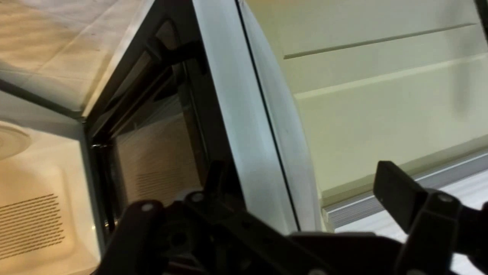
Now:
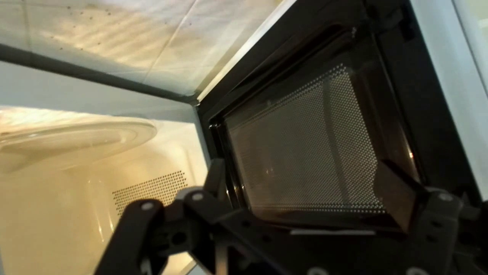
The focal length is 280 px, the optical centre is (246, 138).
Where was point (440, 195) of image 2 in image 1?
on the gripper
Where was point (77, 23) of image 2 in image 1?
out of view
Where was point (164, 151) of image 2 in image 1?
[34, 170]
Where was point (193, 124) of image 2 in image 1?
[76, 142]
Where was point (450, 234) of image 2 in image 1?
on the gripper
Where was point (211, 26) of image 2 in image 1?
[114, 42]
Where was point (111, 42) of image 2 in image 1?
out of view
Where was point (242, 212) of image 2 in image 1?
on the gripper
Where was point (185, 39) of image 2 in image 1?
[83, 49]
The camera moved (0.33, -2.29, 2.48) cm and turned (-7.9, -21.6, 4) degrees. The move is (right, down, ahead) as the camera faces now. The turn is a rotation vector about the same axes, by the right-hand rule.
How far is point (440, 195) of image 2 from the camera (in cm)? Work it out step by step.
In image 1: it moves with the camera, so can't triangulate
Depth ≈ 11.6 cm
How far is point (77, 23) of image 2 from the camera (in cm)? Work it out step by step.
In image 1: out of view, so can't triangulate
Depth ≈ 20.1 cm
